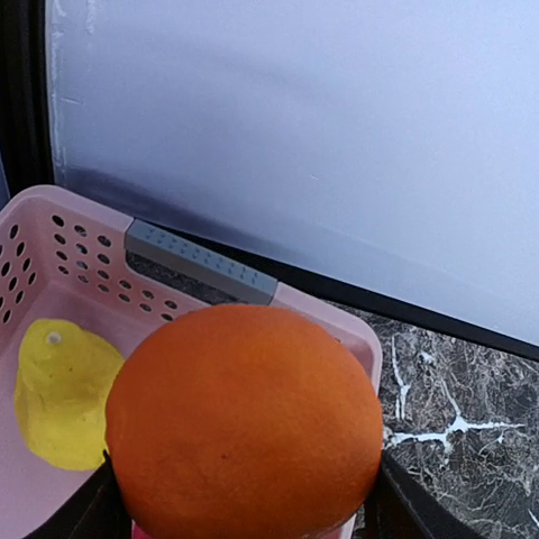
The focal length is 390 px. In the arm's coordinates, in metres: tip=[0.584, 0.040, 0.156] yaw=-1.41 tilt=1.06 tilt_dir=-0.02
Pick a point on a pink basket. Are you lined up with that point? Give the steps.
Pink basket: pixel (48, 258)
Where the gripper would land if lowered vertically: (248, 475)
Error right in the image: about -0.097 m
Error up in the image: about 0.125 m
Image right, in the arm's axes = (cos(yaw), sin(yaw)) = (cos(-1.41), sin(-1.41)) = (0.160, -0.987)
Image up, in the arm's axes = (-sin(yaw), cos(yaw)) = (0.987, 0.160)
Move = error right * image right + error up * image up = -0.097 * (0.160, -0.987) + 0.125 * (0.987, 0.160) = (0.108, 0.116) m
Goal = tip + move = (0.584, 0.040) + (0.108, 0.116) = (0.692, 0.156) m
Length of the move = sqrt(0.108^2 + 0.116^2) = 0.158 m
Lined up (within 0.02 m)? 0.158 >= 0.02, so no
